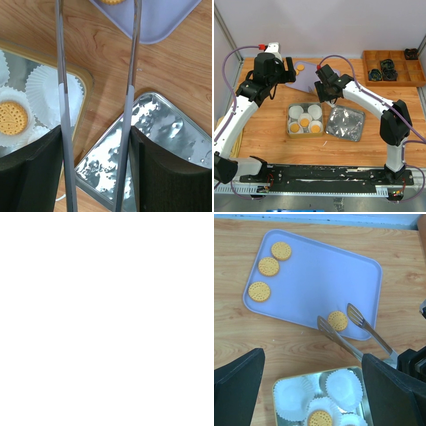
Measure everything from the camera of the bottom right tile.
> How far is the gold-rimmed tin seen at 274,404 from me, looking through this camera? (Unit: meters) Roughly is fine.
The gold-rimmed tin seen at 274,404 sits about 0.38 m away.
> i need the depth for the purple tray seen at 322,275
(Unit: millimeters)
500 mm.
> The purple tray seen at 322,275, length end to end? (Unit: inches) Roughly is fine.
I'd say 12 in.
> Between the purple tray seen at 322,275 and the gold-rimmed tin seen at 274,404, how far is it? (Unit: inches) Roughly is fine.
About 12 in.
